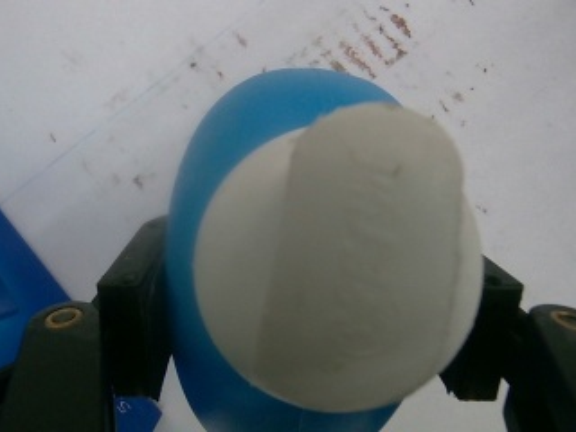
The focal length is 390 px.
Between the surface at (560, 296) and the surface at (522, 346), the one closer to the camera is the surface at (522, 346).
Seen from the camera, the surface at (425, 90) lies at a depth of 23.9 cm.
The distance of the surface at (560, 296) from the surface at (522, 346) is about 21.1 cm.
